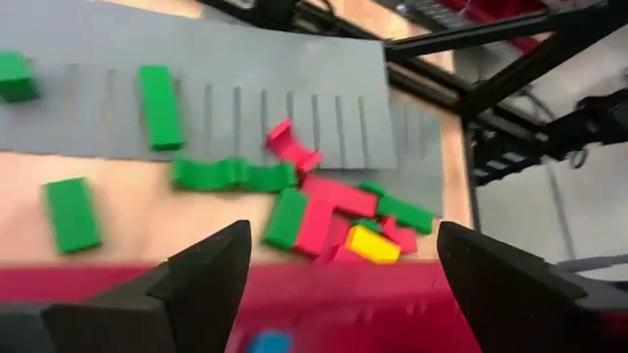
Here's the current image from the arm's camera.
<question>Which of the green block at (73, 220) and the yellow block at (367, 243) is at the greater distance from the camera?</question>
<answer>The yellow block.</answer>
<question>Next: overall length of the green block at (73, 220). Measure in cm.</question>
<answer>6.1 cm.</answer>
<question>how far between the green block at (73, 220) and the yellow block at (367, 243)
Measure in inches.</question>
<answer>10.9 in.</answer>
